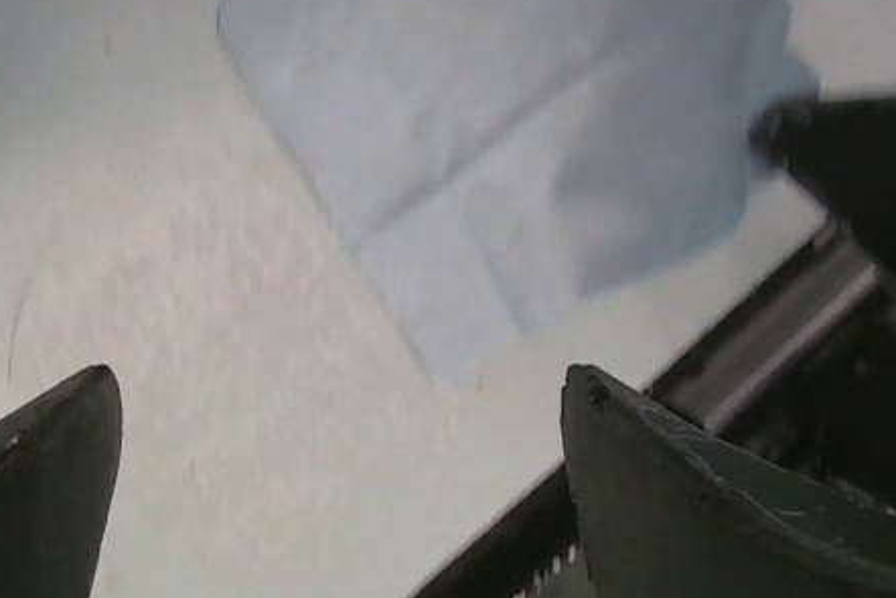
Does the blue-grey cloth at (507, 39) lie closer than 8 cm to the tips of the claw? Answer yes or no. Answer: No.
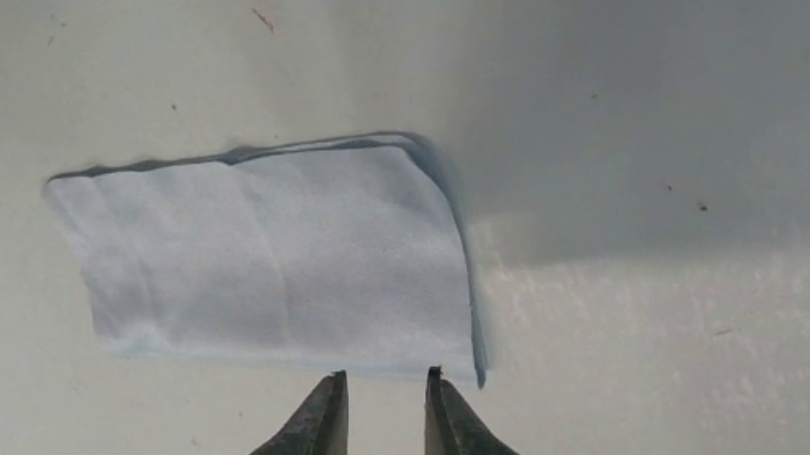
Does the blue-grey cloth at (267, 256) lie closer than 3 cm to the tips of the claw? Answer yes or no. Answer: No.
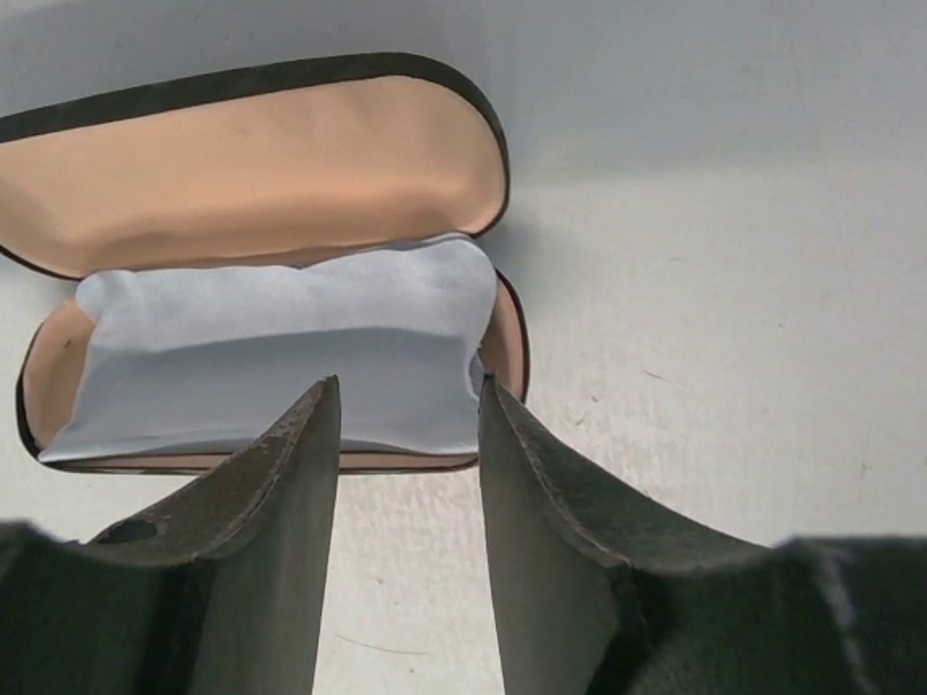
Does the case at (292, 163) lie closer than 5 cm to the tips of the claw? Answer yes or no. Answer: No.
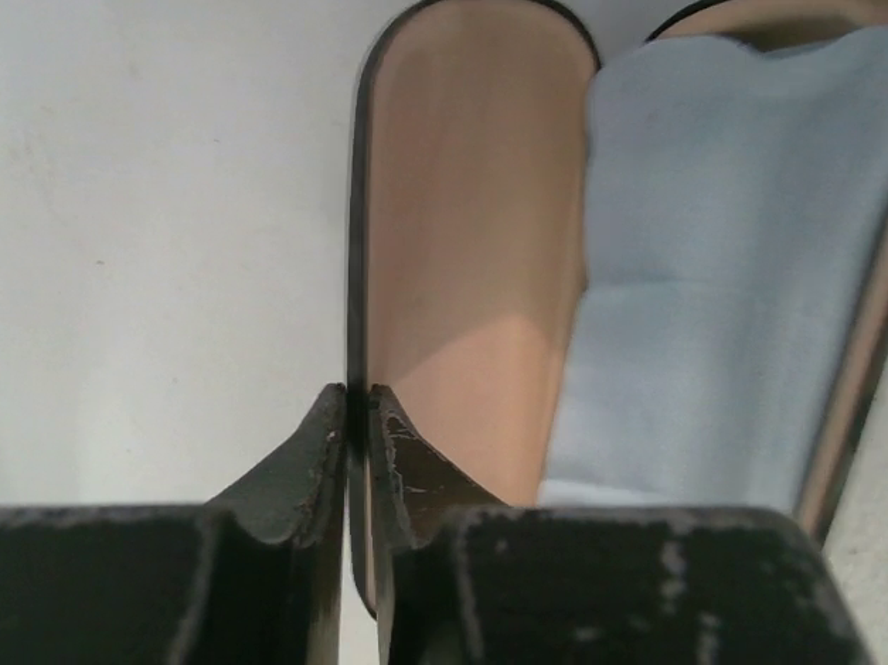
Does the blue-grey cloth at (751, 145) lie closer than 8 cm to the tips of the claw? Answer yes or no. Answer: No.
